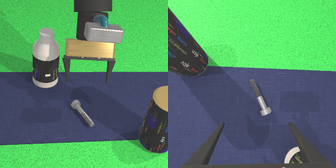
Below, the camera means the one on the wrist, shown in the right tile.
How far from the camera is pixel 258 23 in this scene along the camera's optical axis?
223 mm

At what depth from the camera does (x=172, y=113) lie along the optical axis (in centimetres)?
16.8

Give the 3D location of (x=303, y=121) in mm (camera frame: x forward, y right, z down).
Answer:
(168, 99, 71)

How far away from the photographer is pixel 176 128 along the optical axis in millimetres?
162

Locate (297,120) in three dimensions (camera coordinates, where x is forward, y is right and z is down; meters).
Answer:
(0.169, 0.088, 0.069)

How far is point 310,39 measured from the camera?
0.712 ft

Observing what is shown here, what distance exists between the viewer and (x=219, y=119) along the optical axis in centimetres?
16.7

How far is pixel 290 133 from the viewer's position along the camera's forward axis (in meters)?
0.163

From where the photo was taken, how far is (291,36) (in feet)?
0.712

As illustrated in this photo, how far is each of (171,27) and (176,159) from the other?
0.623 feet

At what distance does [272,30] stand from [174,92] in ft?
0.812

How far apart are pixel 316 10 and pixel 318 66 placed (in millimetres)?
173

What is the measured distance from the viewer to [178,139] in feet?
0.520

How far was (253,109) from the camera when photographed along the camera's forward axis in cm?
17.2

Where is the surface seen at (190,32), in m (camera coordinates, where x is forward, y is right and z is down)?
(0.212, -0.137, -0.116)
